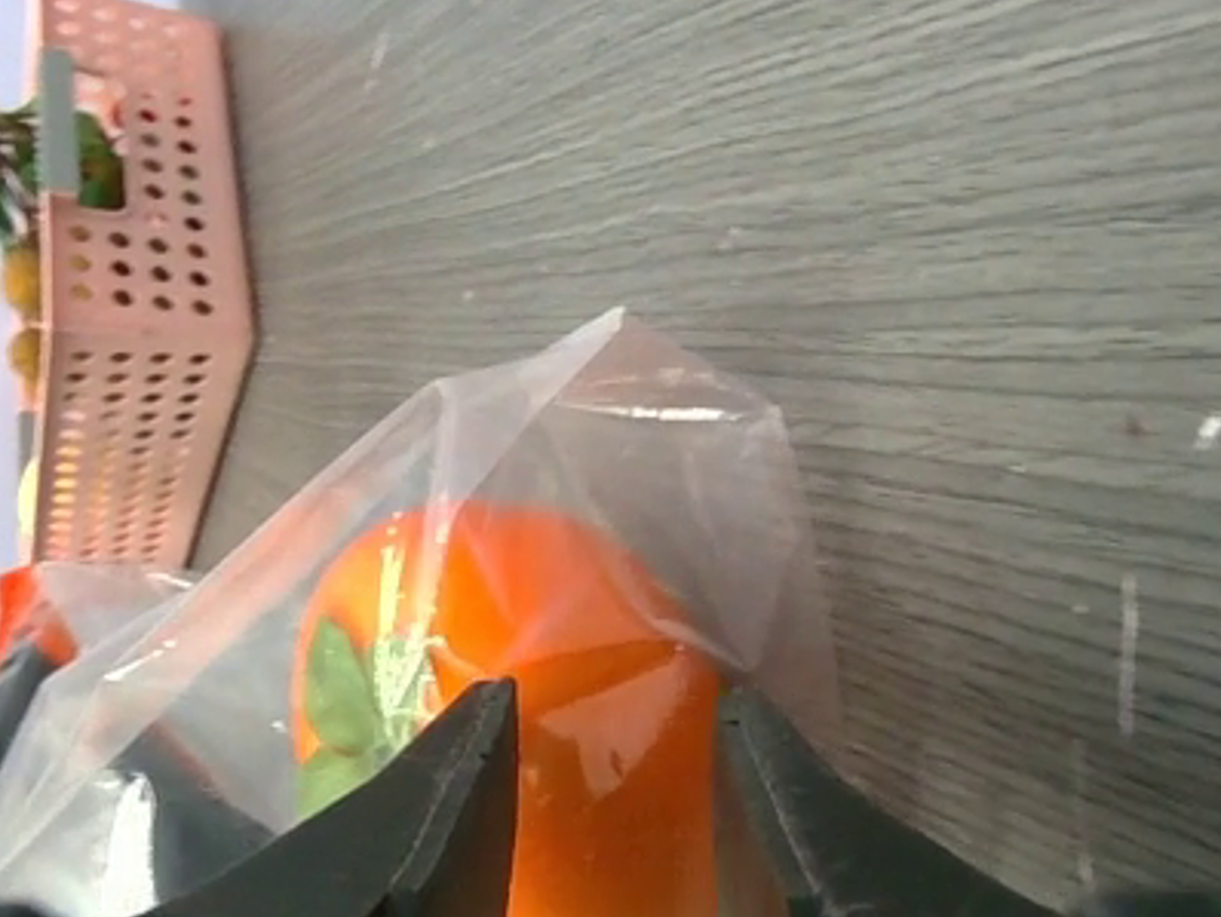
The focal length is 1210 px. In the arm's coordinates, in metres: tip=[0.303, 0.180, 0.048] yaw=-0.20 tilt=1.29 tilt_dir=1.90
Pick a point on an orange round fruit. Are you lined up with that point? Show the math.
Orange round fruit: pixel (470, 593)
Going straight down, the gripper lands at: (843, 704)
Error right in the image ≈ -0.005 m
Error up in the image ≈ 0.014 m
Image right, in the arm's axes = (cos(yaw), sin(yaw)) = (cos(-0.20), sin(-0.20)) = (0.980, -0.199)
Image up, in the arm's axes = (-sin(yaw), cos(yaw)) = (0.199, 0.980)
Move = error right × image right + error up × image up = -0.005 × (0.980, -0.199) + 0.014 × (0.199, 0.980) = (-0.002, 0.015) m
Goal = tip + move = (0.303, 0.180) + (-0.002, 0.015) = (0.301, 0.195) m
Length of the move = √((-0.002)² + 0.015²) = 0.015 m
Lined up (within 0.02 m)? 0.015 < 0.02, so yes
